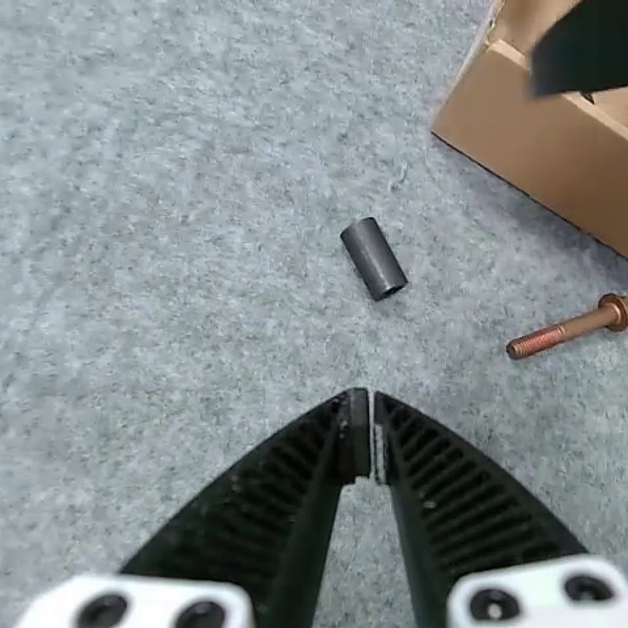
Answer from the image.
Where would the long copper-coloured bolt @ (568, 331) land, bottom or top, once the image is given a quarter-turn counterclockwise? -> top
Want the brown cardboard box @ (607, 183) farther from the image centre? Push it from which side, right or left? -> left
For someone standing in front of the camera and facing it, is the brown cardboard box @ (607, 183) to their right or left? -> left
